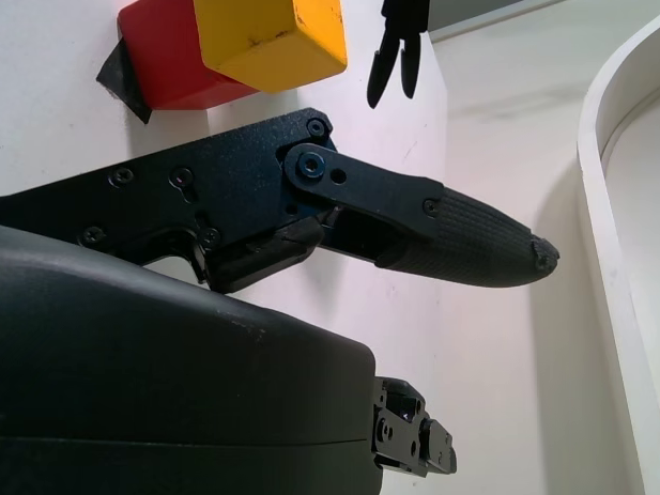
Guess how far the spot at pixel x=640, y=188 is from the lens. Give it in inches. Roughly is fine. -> 28 in
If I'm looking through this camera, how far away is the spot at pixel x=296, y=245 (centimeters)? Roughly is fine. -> 9 cm
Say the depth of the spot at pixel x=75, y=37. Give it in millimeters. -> 180 mm
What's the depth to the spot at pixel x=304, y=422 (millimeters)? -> 76 mm
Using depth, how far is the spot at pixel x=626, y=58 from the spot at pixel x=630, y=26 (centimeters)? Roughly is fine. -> 21 cm
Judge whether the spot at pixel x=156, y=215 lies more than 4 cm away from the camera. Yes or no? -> Yes
